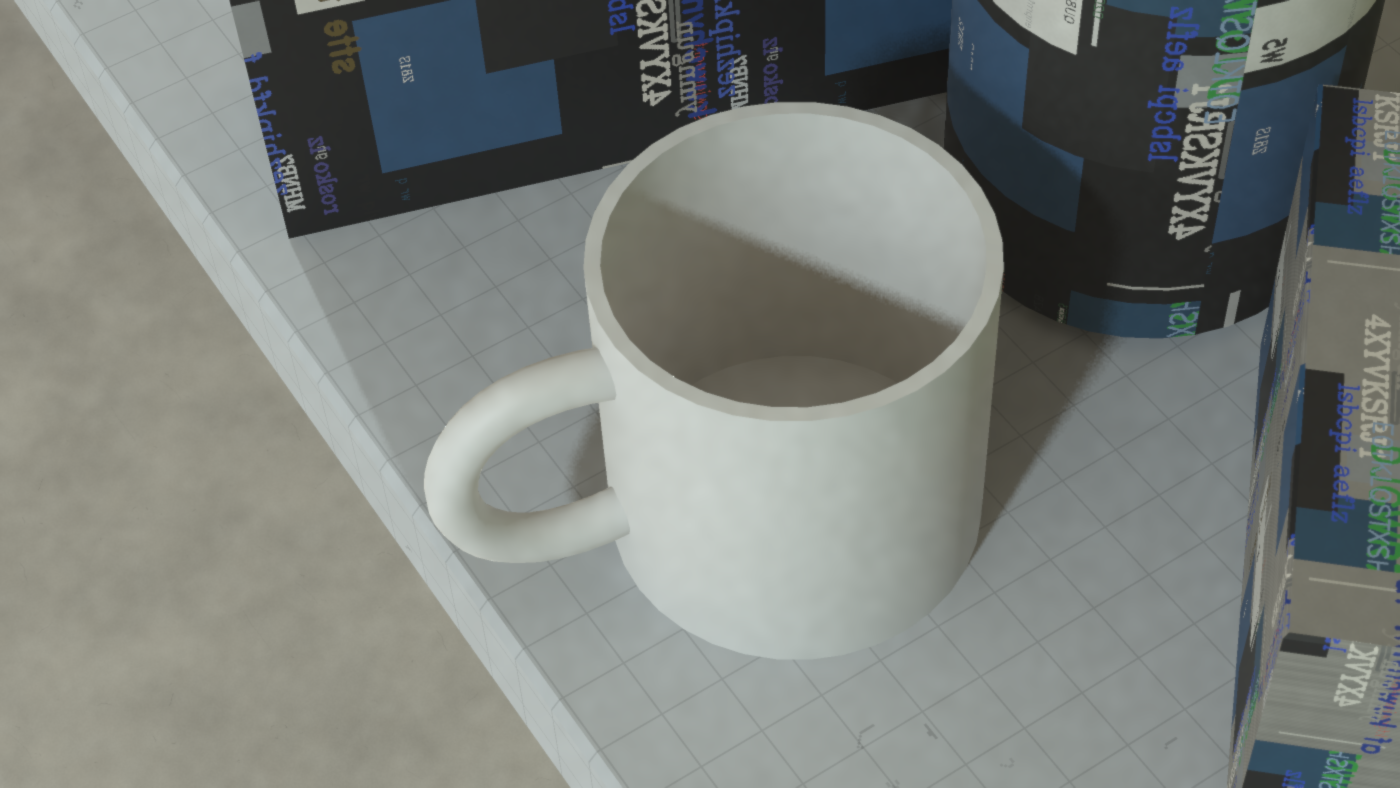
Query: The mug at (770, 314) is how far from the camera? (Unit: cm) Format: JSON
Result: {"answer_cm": 52.9}
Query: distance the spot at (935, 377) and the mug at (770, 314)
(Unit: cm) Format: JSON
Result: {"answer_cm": 9.1}
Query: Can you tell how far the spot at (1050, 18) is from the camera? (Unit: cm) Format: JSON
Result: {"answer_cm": 47.7}
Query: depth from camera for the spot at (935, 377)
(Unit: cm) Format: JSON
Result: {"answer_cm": 44.2}
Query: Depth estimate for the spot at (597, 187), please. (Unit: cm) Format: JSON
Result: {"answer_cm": 57.7}
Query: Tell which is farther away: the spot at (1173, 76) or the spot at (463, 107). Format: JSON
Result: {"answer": "spot at (463, 107)"}
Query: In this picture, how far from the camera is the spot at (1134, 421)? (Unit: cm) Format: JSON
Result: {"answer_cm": 53.1}
